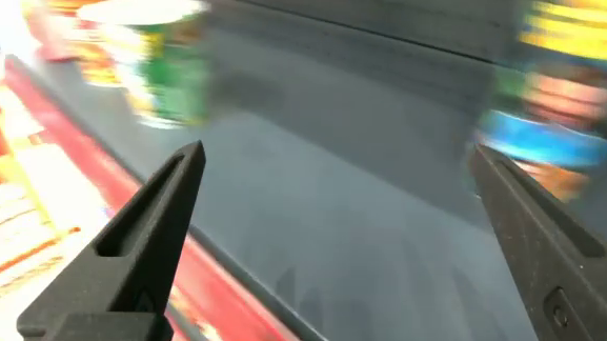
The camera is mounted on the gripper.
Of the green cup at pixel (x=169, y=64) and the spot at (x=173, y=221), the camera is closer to the spot at (x=173, y=221).
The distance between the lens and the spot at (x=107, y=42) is 0.298 m.
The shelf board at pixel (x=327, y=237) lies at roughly 0.239 m from the camera.
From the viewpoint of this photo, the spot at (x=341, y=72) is 0.443 m away.
